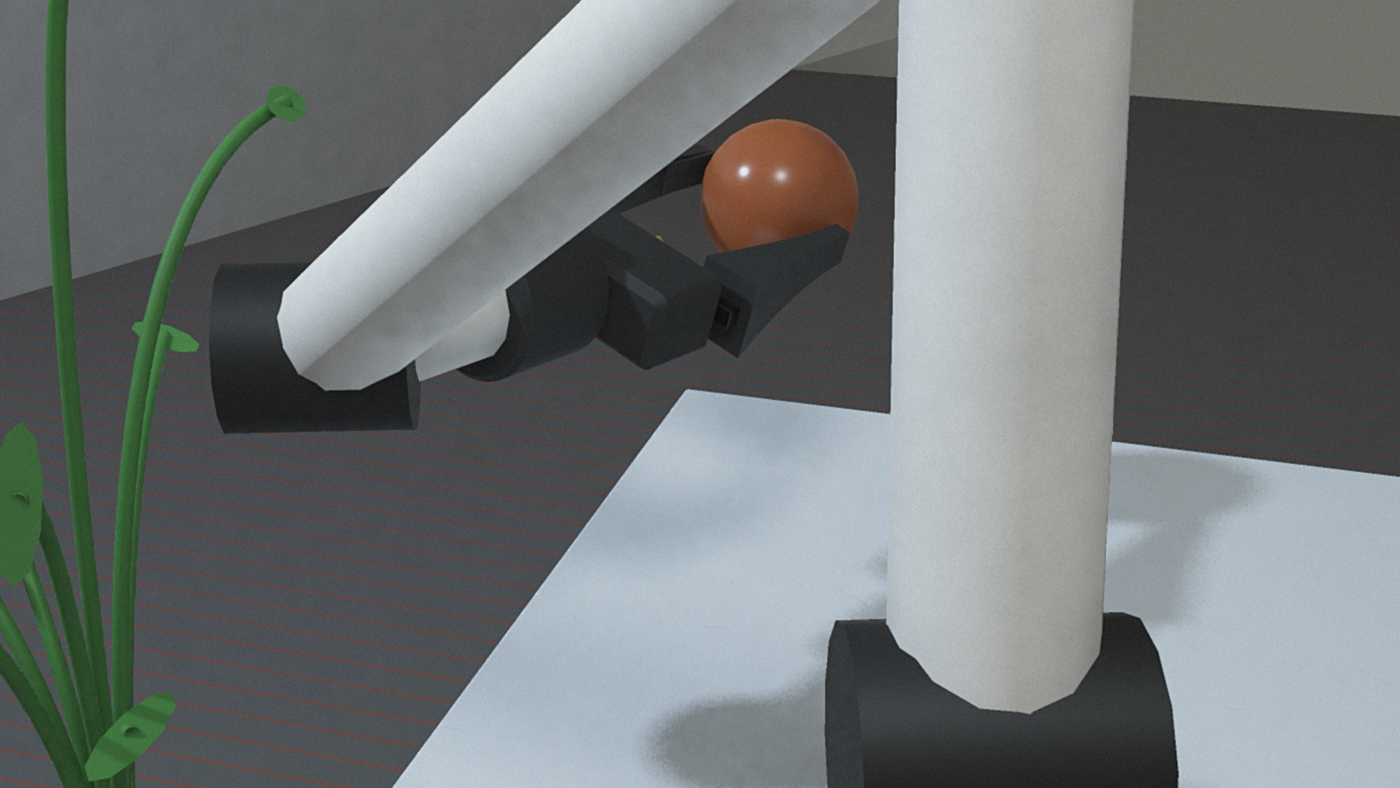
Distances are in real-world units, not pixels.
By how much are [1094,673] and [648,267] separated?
363 millimetres

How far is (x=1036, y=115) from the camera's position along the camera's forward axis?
34.8 cm

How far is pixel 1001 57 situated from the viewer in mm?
346

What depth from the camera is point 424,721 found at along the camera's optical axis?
1.974 m

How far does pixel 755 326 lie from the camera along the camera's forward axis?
74.6 cm

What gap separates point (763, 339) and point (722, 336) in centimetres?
223.0

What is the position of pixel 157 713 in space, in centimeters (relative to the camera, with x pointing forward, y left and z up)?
(42.8, 12.6, -7.4)

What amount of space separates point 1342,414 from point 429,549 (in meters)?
1.359

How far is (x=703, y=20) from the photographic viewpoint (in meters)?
0.414

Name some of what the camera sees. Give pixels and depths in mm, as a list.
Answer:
- ball (776, 185): 801 mm

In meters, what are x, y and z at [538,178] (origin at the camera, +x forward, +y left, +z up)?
(0.482, 0.042, 0.056)

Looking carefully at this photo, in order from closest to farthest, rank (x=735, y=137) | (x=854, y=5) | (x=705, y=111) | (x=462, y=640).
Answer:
(x=854, y=5)
(x=705, y=111)
(x=735, y=137)
(x=462, y=640)

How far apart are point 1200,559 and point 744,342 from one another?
0.275m

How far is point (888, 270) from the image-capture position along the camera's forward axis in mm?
3271

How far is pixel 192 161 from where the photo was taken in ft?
10.909

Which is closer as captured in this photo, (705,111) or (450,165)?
(705,111)

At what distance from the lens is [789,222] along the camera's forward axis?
803mm

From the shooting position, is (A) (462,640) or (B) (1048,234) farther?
(A) (462,640)
